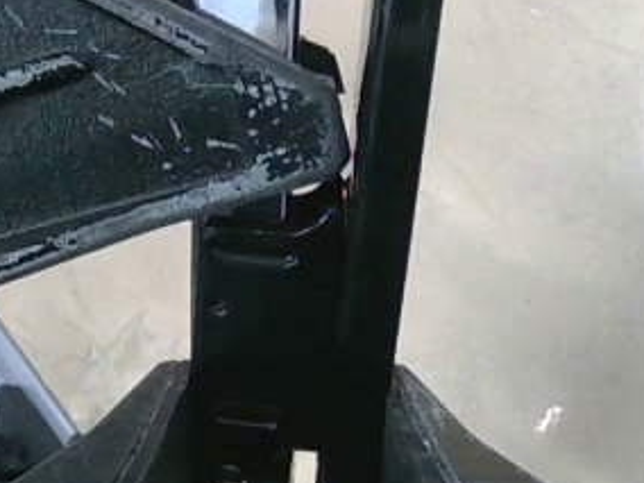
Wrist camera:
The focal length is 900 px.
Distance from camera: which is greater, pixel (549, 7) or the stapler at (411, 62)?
Pixel (549, 7).
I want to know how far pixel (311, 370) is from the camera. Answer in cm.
13.2cm.
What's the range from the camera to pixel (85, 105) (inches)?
4.5in.
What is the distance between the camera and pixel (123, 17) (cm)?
11.3cm.
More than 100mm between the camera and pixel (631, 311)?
Yep.
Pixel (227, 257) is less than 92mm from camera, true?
Nope.
